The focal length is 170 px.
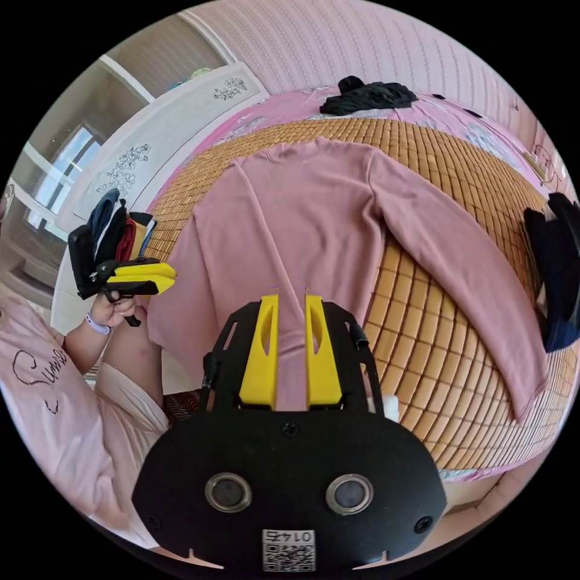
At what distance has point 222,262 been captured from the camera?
1.040ft

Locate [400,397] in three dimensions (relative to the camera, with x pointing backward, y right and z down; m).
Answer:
(-0.163, 0.137, 0.127)

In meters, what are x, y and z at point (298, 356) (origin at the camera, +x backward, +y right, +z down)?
(-0.225, 0.011, 0.083)

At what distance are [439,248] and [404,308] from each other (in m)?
0.11

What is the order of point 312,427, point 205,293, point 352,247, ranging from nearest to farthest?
point 312,427
point 352,247
point 205,293

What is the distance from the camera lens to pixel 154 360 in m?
0.39

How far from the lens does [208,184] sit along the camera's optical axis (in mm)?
499

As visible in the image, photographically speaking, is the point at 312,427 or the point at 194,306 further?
the point at 194,306

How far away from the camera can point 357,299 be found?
0.726 ft

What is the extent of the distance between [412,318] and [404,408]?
0.12 meters

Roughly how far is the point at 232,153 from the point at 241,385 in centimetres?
81.8

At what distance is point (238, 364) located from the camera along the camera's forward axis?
70 millimetres

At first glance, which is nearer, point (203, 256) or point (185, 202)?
point (203, 256)

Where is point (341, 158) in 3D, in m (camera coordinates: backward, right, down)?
(-0.303, 0.117, -0.313)

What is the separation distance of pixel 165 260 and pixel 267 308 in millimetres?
499

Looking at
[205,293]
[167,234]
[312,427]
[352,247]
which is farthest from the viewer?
[167,234]

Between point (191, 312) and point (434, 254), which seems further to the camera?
point (191, 312)

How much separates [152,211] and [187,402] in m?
0.96

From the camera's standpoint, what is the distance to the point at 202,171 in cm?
58.7

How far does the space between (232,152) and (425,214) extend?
74.5cm

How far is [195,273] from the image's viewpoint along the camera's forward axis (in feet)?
1.11

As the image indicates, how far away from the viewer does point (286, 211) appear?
30.4 cm

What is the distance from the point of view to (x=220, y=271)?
1.023ft
